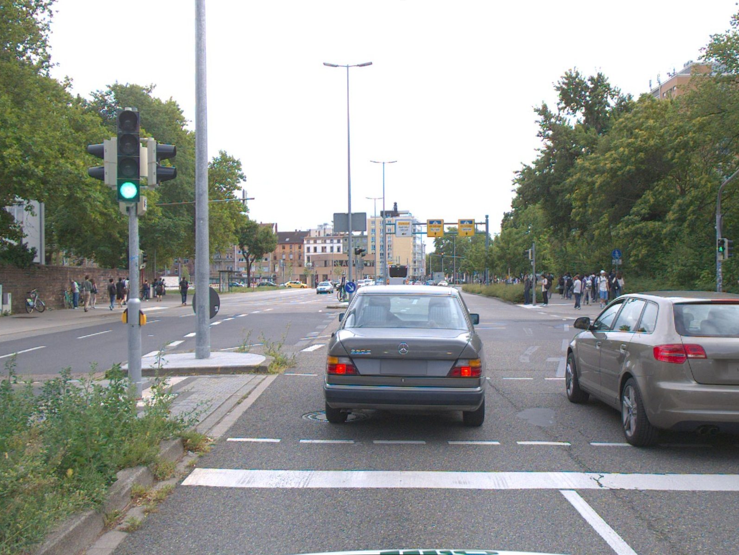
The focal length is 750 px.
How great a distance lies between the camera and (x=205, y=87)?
43.6 ft

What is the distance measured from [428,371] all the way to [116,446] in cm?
281

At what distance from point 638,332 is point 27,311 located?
117 ft

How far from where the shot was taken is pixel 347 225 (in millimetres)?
39742

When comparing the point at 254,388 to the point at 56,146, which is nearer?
the point at 254,388

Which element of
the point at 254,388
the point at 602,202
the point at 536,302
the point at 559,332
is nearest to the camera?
the point at 254,388

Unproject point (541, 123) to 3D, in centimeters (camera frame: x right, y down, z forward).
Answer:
(1517, -1295, 6510)

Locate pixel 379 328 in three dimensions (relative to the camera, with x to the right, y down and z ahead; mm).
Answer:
(104, 475, 7336)

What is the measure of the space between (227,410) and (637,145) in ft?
133

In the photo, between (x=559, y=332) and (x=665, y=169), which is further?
(x=665, y=169)

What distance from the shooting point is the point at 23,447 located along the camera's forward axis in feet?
14.4

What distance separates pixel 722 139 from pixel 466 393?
3800cm

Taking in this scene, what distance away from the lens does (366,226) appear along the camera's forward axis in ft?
130

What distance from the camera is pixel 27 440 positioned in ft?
14.7

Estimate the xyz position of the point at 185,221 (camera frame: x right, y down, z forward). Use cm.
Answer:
(-1461, -426, 5997)

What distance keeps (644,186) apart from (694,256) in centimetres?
945

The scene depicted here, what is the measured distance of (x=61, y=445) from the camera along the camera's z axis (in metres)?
4.90

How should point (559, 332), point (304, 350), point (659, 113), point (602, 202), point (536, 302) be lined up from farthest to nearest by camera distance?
point (602, 202)
point (659, 113)
point (536, 302)
point (559, 332)
point (304, 350)

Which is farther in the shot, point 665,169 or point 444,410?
point 665,169

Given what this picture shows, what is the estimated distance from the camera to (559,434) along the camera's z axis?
7449 mm

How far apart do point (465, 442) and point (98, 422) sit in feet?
11.1

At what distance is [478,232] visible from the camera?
254 feet

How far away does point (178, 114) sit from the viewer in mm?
68004
